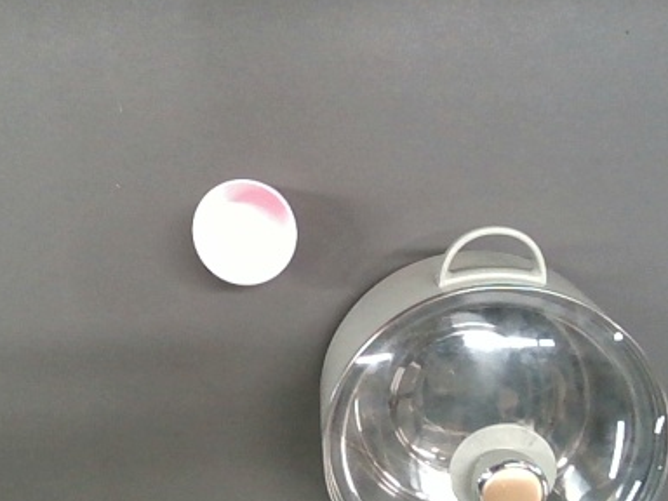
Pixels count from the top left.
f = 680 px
Please check if the small pale-pink plastic tumbler at pixel x=242, y=230's width goes beyond 0.061m. yes
How far from the camera would you say the small pale-pink plastic tumbler at pixel x=242, y=230 is? 0.551m
